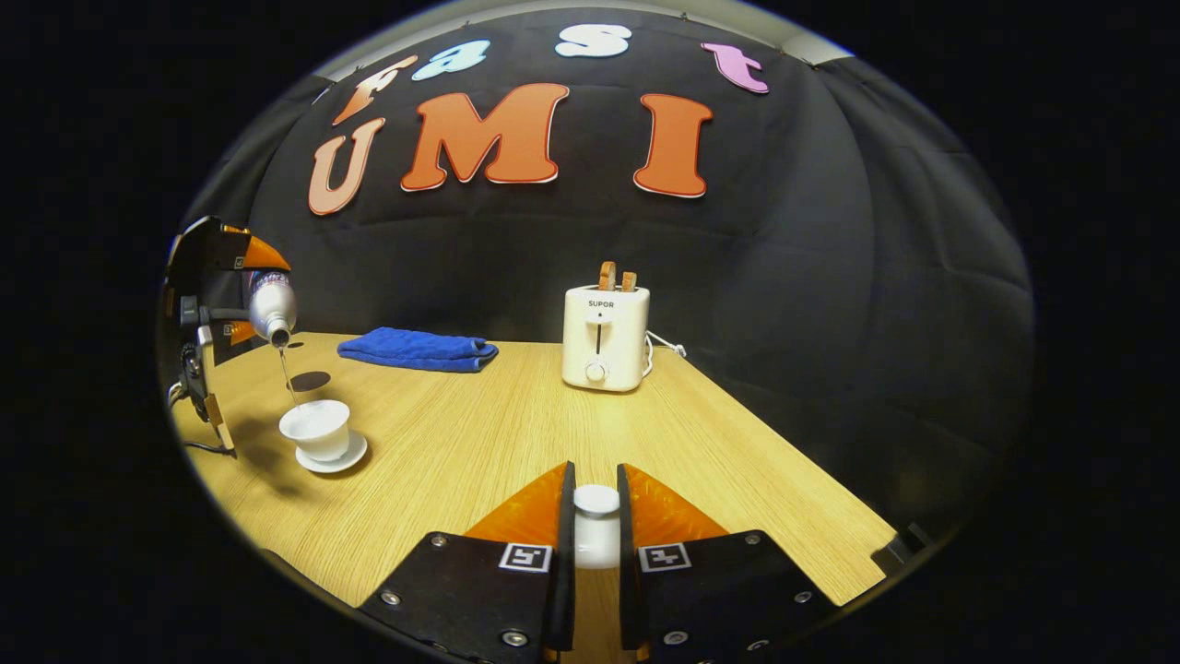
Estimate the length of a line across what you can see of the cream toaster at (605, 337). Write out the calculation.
Actual size ~ 12.3 cm
Opposite edges: (563, 335), (645, 339)
Size in pixels = sqrt((645 - 563)**2 + (339 - 335)**2) = 82 px
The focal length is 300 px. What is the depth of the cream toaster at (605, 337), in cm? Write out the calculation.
Depth = focal length * actual size / size in pixels = 300 * 12.3 / 82 = 45.0 cm
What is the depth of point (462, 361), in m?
0.492
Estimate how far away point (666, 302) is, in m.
0.668
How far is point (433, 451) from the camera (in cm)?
25.4
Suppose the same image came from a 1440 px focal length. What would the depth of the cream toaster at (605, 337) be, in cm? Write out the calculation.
Depth = focal length * actual size / size in pixels = 1440 * 12.3 / 82 = 216.0 cm
